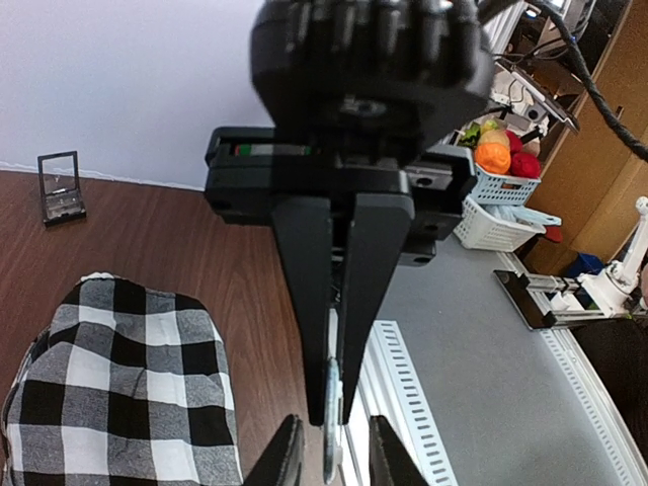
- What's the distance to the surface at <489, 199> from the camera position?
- About 26.5in from the camera.
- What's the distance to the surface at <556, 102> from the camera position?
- About 19.5in from the camera.
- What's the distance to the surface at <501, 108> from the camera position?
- About 25.2in from the camera.
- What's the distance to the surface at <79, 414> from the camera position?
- About 7.8in from the camera.
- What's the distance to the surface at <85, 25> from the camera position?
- About 14.6in from the camera.
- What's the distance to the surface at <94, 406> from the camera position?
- About 8.4in from the camera.
